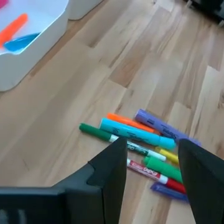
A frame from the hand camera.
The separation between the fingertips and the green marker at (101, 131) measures 8 inches.
